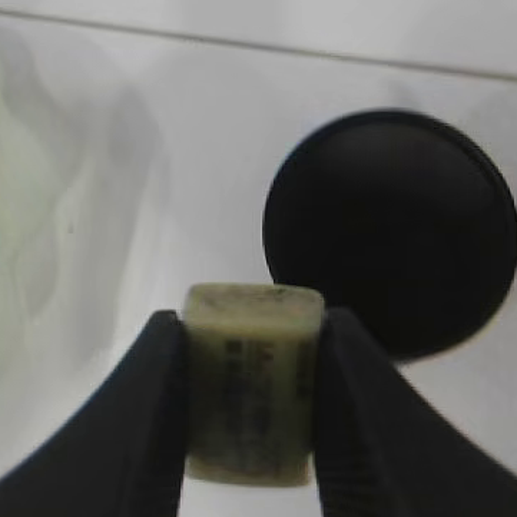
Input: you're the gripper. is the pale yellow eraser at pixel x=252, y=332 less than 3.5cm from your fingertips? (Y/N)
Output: Y
